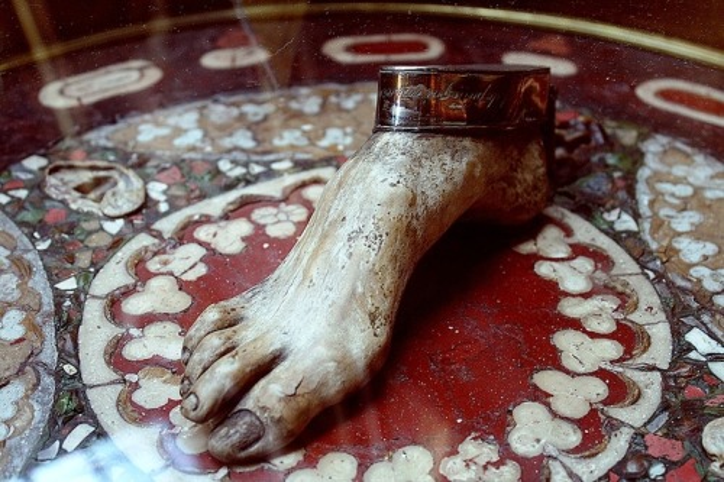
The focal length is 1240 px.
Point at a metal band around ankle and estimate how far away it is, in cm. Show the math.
Pixel: (462, 97)
Edges: (377, 102), (549, 94)
Size in pixels = sqrt((549 - 377)^2 + (102 - 94)^2) = 172 px
Real size: about 8.3 cm
Depth = focal length * real size / size in pixels = 1240 * 8.3 / 172 = 59.8 cm
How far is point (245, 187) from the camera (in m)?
0.72
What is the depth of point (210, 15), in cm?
70.5
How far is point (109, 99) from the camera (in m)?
0.79
